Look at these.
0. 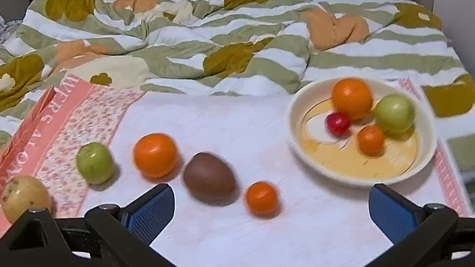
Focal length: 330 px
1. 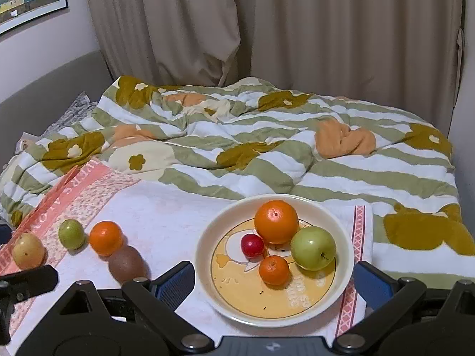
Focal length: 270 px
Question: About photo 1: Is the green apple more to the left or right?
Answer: right

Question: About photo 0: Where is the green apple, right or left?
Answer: left

